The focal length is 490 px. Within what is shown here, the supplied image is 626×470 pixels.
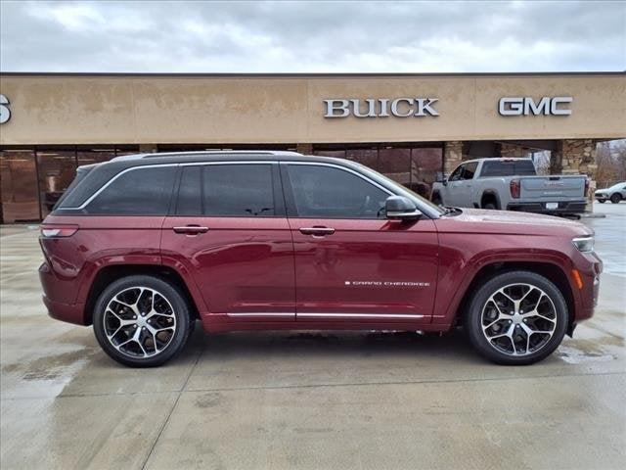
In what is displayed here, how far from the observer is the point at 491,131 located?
1766 centimetres

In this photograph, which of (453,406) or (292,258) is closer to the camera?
(453,406)

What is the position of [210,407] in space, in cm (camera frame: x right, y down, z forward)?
(-72, 122, 348)

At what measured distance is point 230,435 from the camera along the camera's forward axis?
3.11m

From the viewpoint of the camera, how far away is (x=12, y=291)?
748cm

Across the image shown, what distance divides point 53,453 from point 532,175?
1319 centimetres

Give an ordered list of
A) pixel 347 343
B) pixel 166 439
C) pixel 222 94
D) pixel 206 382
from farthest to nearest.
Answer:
pixel 222 94 > pixel 347 343 > pixel 206 382 > pixel 166 439

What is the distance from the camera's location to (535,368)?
4.03 m

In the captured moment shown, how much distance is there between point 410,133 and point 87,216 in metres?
14.8

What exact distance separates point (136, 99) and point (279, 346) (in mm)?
14699

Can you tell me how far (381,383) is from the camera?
3.81 meters

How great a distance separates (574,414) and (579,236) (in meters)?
1.48

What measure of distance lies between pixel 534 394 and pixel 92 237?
12.1 feet

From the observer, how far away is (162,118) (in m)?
17.1

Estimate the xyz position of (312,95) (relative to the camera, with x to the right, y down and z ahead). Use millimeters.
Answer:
(-17, -4874, 17172)

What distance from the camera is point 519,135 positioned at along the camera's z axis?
58.3 ft

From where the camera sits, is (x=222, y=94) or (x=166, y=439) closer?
(x=166, y=439)

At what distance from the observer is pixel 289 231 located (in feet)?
13.2

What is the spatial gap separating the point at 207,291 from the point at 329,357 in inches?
48.1

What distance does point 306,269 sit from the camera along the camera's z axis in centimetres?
404

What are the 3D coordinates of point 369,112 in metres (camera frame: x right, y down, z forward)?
(1.99, -4.34, 17.34)

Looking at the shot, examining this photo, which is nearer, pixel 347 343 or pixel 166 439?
pixel 166 439

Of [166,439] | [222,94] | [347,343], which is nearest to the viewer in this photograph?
[166,439]
